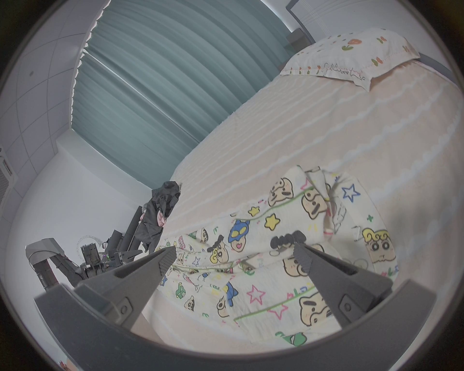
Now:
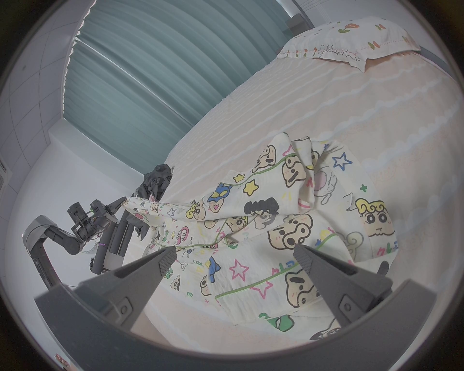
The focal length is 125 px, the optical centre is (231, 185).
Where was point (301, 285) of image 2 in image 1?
[313, 307]
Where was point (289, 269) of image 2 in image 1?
[303, 294]
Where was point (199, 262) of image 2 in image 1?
[216, 287]
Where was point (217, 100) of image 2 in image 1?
[223, 116]
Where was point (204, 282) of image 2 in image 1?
[220, 305]
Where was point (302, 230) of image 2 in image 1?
hidden
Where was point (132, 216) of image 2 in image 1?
[139, 232]
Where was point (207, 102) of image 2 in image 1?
[213, 119]
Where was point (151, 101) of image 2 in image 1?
[158, 117]
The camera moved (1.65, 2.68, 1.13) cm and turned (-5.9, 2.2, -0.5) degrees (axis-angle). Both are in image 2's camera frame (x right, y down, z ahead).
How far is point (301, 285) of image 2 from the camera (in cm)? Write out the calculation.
Same point in image 1: (313, 307)
Lens distortion: too large to triangulate
Estimated depth ≈ 8.1 cm
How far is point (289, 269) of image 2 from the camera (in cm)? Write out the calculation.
Same point in image 1: (303, 294)
Lens distortion: too large to triangulate
Estimated depth ≈ 9.8 cm
